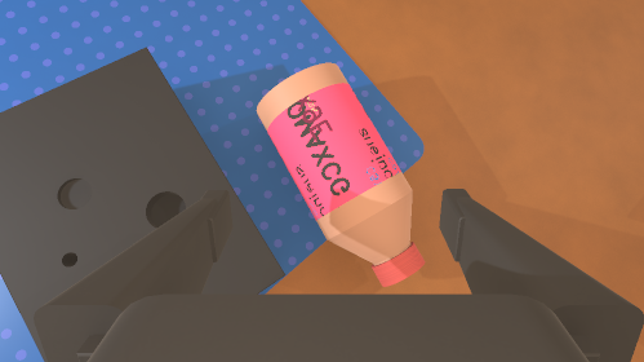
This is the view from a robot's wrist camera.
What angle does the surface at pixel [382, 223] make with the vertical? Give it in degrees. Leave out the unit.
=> 55
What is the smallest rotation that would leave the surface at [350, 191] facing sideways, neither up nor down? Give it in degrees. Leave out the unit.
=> 69
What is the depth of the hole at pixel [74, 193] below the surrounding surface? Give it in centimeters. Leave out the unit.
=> 0.3
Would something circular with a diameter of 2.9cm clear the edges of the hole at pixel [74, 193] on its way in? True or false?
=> False.
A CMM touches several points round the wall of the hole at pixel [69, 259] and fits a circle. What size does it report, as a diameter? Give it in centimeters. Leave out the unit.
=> 0.7
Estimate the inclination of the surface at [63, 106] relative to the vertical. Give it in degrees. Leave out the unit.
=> 90
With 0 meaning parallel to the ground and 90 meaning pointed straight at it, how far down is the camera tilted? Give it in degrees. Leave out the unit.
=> 77
